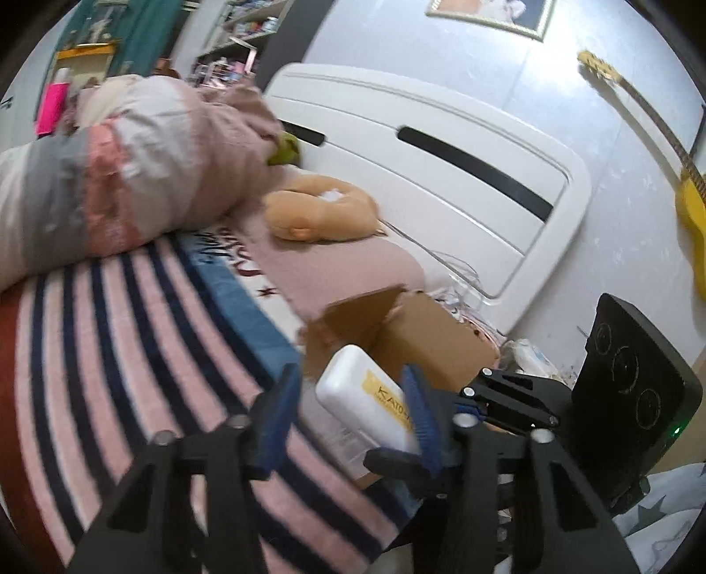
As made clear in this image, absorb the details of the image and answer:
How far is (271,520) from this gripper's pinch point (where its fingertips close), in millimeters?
227

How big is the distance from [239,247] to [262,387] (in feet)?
1.224

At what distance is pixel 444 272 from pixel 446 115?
49.6cm

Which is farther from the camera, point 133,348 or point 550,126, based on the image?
point 550,126

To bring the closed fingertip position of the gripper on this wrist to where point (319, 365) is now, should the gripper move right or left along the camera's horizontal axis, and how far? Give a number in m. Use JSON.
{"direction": "left", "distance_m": 0.030}

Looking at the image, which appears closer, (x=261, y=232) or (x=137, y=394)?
(x=137, y=394)

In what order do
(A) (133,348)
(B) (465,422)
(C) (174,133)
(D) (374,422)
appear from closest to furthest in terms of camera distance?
(B) (465,422) < (D) (374,422) < (A) (133,348) < (C) (174,133)

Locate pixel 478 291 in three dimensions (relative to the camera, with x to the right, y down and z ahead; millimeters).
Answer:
(354, -21, 698)

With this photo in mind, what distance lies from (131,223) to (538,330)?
109.4 centimetres

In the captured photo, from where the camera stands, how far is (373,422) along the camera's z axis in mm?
106

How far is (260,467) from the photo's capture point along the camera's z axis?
0.210ft

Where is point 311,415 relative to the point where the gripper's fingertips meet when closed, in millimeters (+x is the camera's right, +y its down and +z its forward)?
(-48, 104, 169)

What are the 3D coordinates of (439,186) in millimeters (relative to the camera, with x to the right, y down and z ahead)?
(255, -327, 716)

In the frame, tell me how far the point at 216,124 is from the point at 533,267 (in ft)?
2.739

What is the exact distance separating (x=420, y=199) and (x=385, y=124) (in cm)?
30.3

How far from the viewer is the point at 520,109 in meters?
0.592

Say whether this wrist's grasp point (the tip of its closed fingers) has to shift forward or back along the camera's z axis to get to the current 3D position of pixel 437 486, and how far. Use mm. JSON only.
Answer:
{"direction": "back", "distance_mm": 42}

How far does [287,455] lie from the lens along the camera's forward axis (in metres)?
0.279

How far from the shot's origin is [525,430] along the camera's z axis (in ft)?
0.398

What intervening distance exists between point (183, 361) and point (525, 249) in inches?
31.03

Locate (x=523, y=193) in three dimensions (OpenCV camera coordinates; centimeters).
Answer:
(46.4, -28.5, 58.3)

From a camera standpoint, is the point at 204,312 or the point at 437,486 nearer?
the point at 437,486

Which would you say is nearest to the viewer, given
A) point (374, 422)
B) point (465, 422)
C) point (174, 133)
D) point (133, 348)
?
point (465, 422)

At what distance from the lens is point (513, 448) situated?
67 millimetres

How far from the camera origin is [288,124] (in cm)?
100.5

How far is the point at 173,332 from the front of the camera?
13.57 inches

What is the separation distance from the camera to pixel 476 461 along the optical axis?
0.197 feet
